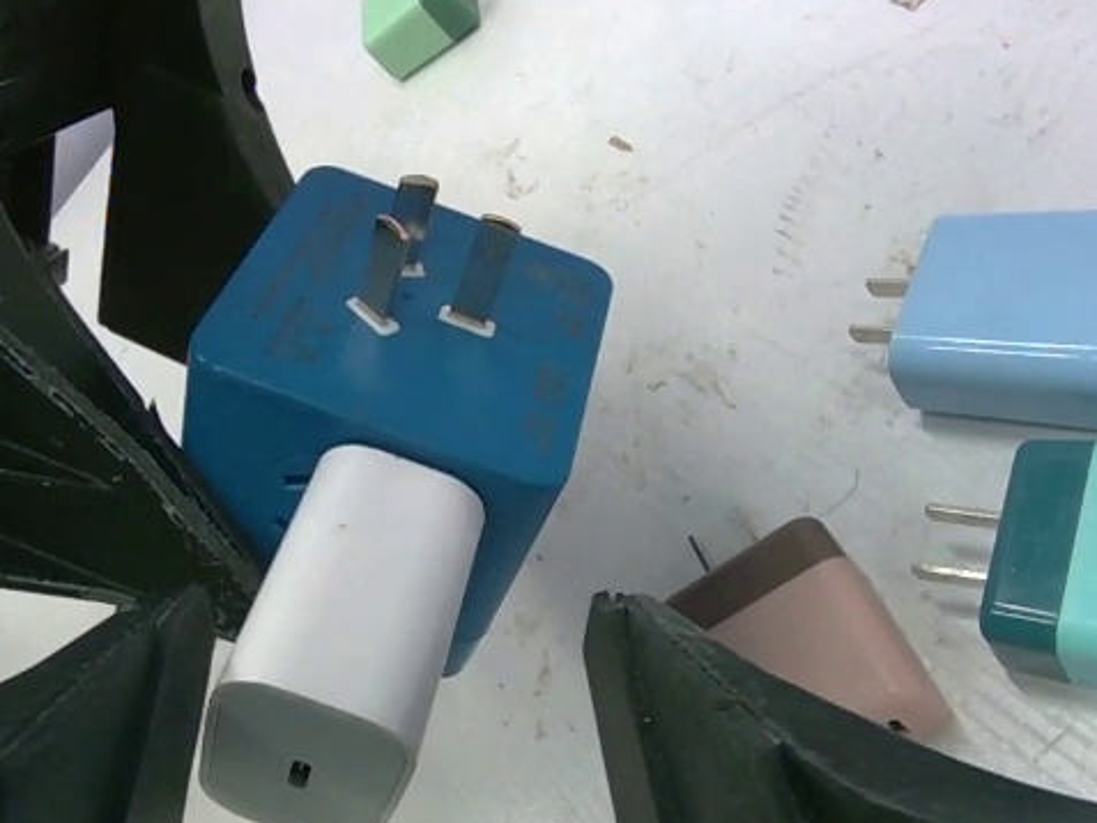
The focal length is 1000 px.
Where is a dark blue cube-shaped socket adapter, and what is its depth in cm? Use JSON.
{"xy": [399, 332], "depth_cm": 15.7}
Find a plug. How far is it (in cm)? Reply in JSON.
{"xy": [1036, 290], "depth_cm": 19.7}
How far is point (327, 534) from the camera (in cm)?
13.5
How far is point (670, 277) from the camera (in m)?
0.296
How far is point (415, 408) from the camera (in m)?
0.147
